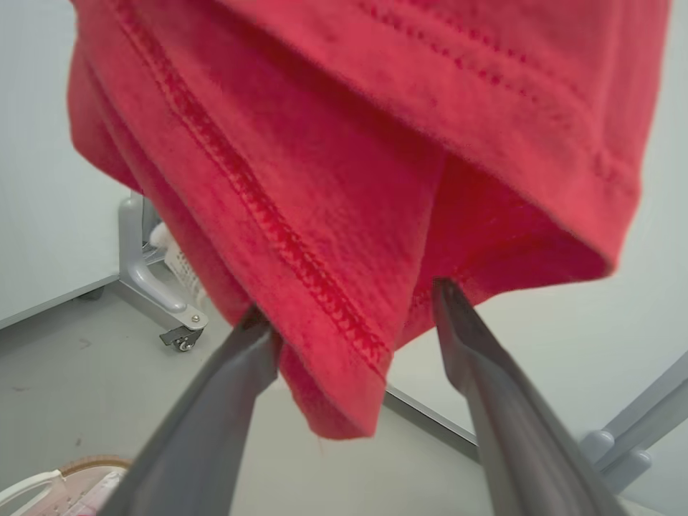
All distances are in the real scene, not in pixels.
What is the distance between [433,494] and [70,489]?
1.852ft

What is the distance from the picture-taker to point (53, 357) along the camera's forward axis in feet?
2.016

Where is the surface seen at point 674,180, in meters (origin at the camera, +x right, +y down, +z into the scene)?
(0.428, -0.101, 0.434)

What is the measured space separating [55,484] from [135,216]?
447 mm

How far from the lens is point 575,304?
0.533m

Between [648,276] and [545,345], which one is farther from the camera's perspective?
[545,345]

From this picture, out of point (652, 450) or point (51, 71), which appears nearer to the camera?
point (51, 71)

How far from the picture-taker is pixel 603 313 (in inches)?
20.49

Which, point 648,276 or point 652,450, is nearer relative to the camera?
point 648,276

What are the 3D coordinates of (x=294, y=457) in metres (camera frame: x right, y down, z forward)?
(-0.086, 0.351, 0.613)

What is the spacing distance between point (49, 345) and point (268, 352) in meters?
0.766

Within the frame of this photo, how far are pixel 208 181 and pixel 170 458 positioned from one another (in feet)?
0.174

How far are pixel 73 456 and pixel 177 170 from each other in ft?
2.092

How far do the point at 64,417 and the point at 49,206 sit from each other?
33.2 centimetres

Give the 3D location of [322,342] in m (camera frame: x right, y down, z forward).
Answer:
(-0.005, 0.021, 0.086)

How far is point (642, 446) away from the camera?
56.0 centimetres

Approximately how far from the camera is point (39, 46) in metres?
0.415

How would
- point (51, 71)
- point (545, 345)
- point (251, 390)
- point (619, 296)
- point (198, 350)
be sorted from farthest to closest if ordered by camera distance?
point (198, 350), point (545, 345), point (619, 296), point (51, 71), point (251, 390)

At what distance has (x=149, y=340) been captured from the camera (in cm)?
71.4

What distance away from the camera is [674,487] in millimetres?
562

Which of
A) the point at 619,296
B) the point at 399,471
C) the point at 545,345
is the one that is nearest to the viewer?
the point at 619,296

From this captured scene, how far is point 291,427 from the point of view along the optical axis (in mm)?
656

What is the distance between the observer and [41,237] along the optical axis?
0.538 m
